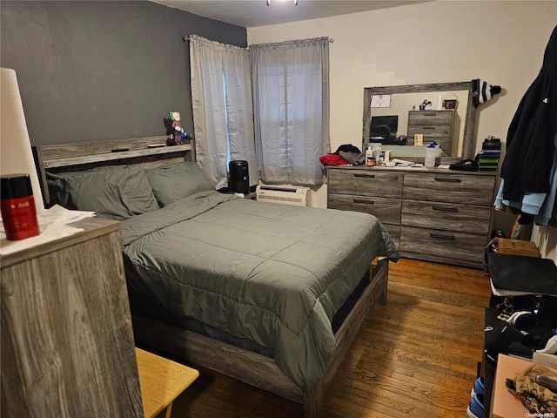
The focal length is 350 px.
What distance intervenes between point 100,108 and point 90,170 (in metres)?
0.55

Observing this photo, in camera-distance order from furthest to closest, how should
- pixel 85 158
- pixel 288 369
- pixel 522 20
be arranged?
pixel 522 20 > pixel 85 158 > pixel 288 369

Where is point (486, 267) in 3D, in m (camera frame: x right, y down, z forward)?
(1.81, 0.51, 3.07)

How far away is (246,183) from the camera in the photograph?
397 centimetres

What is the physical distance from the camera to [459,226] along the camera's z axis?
3287 mm

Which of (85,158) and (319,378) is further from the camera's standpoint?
(85,158)

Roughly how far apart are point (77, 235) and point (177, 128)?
270cm

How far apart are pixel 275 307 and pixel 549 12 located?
342cm

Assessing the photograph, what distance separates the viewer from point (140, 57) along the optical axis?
3111 mm

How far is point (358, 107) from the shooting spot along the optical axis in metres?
3.96

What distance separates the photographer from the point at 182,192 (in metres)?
2.99

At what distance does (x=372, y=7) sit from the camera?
355cm

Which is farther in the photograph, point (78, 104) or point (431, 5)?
point (431, 5)

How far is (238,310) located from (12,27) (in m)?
2.27

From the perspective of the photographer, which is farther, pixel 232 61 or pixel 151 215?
pixel 232 61

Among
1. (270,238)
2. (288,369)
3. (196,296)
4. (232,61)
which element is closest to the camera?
(288,369)

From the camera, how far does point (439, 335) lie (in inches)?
93.7

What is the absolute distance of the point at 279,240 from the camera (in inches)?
85.6

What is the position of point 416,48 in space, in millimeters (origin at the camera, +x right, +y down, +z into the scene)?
(1385, -1612, 3549)

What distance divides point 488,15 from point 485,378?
317 cm

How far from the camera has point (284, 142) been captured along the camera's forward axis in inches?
171

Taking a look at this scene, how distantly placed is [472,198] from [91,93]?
131 inches

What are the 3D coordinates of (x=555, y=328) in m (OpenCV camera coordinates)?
(1.34, 0.58, 1.71)
